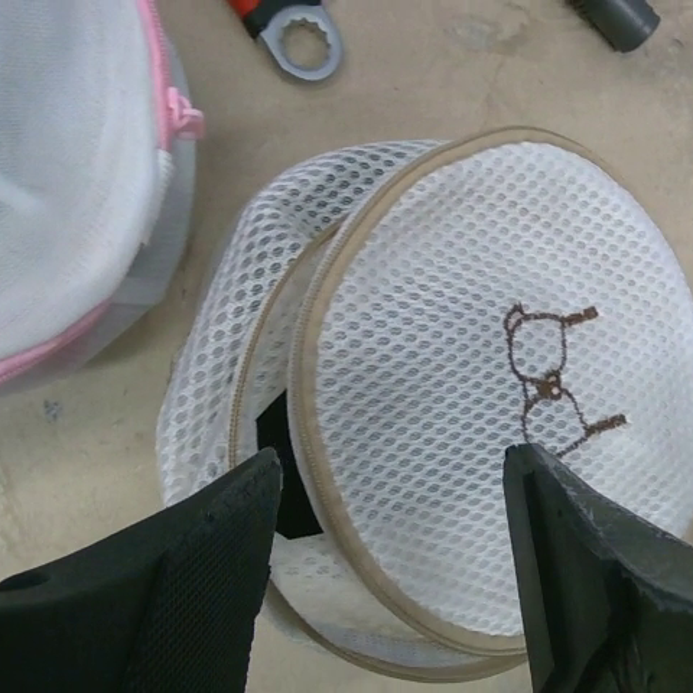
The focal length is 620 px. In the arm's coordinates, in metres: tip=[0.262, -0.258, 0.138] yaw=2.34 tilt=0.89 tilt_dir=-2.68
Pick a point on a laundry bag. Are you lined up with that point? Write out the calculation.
Laundry bag: pixel (6, 119)
Going straight down, the gripper lands at: (373, 442)
Offset right in the image ≈ -0.086 m
Offset up in the image ≈ 0.075 m
Image right, in the arm's axes = (cos(yaw), sin(yaw)) = (cos(2.34), sin(2.34)) = (-0.696, 0.718)
Image up, in the arm's axes = (-sin(yaw), cos(yaw)) = (-0.718, -0.696)
Move = offset right · image right + offset up · image up = -0.086 · (-0.696, 0.718) + 0.075 · (-0.718, -0.696) = (0.006, -0.114) m
Goal = tip + move = (0.262, -0.258) + (0.006, -0.114) = (0.268, -0.372) m
Length of the move = √(0.006² + (-0.114)²) = 0.114 m
Lined up (within 0.02 m)? 0.114 ≥ 0.02, so no
